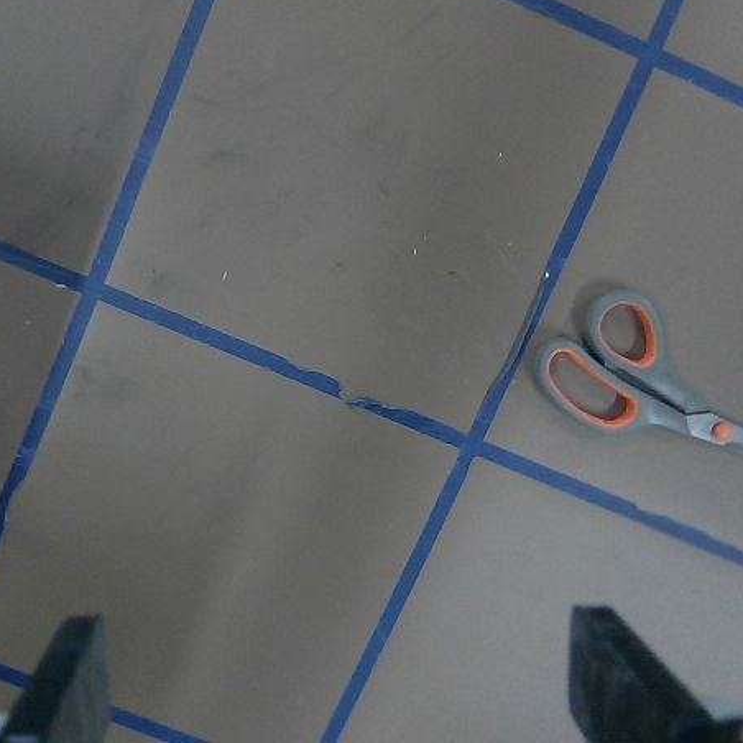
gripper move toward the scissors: 20.7 cm to the right, 0.1 cm up, 28.9 cm forward.
